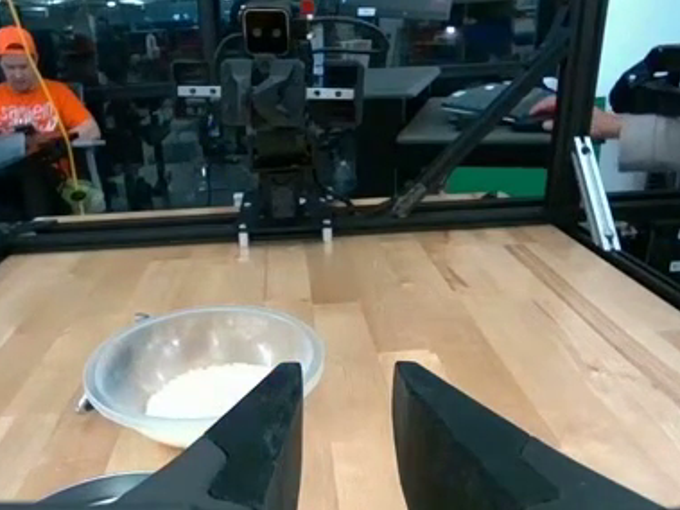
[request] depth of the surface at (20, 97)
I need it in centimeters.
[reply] about 275.2 centimeters
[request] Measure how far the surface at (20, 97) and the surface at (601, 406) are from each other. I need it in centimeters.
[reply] about 305.4 centimeters
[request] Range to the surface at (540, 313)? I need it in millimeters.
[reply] about 544 millimeters
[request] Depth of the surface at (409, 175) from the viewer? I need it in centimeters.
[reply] about 115.0 centimeters
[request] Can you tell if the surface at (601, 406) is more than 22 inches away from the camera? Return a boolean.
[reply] false
